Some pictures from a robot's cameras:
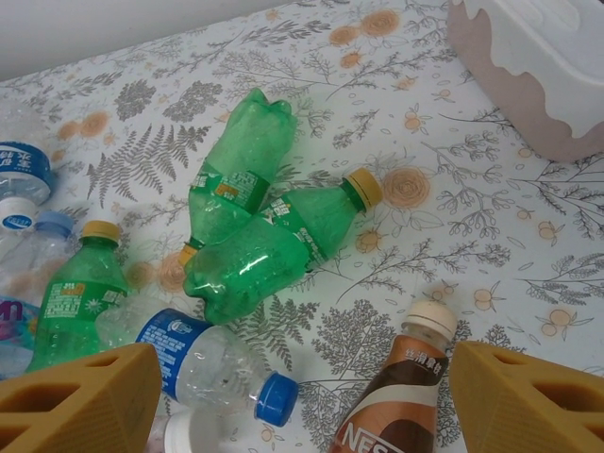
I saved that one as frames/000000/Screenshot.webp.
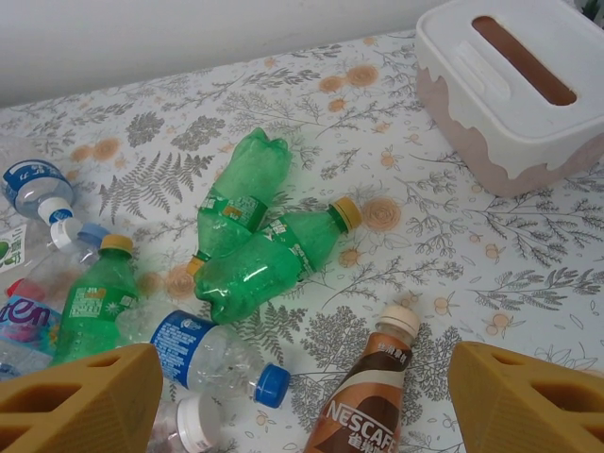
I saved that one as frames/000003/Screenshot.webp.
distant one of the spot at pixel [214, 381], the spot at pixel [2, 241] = The spot at pixel [2, 241]
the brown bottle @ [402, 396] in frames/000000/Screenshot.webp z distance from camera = 20.9cm
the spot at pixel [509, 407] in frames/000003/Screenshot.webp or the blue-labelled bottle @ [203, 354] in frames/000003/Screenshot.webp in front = The spot at pixel [509, 407] in frames/000003/Screenshot.webp
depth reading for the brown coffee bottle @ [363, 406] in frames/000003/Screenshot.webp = 25.0cm
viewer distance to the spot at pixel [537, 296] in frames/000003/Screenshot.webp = 30.8cm
